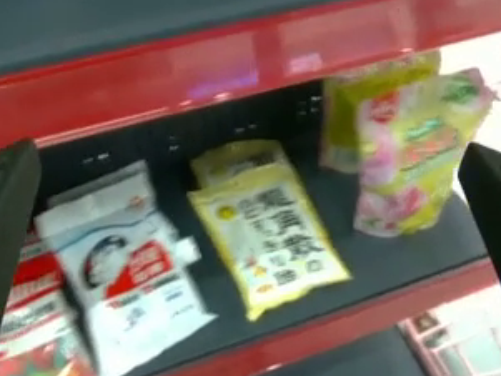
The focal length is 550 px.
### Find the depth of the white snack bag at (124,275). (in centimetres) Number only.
62.1

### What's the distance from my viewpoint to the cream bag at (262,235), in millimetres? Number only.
667

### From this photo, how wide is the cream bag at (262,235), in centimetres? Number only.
13.7

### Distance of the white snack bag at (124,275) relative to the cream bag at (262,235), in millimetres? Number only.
172

